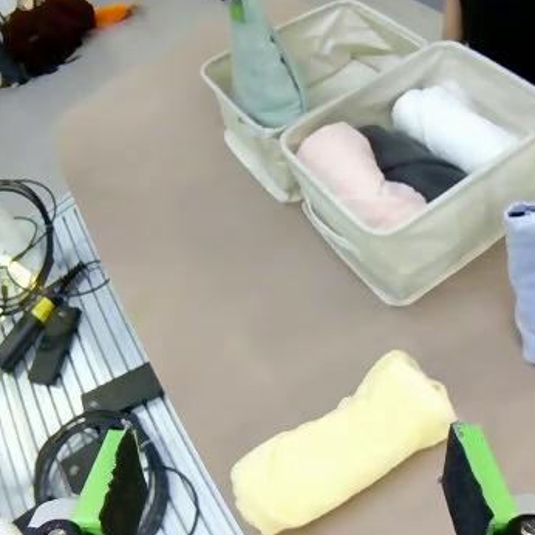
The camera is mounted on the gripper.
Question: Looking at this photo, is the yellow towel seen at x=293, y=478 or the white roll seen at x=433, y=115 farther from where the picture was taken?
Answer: The white roll

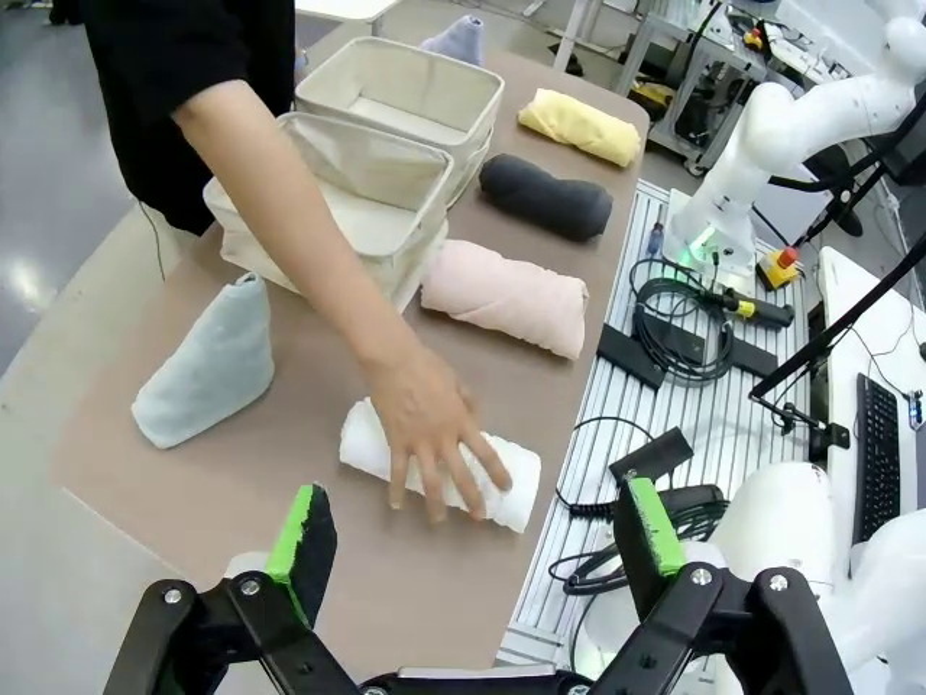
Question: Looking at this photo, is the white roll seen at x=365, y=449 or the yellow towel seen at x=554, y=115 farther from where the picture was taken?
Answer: The yellow towel

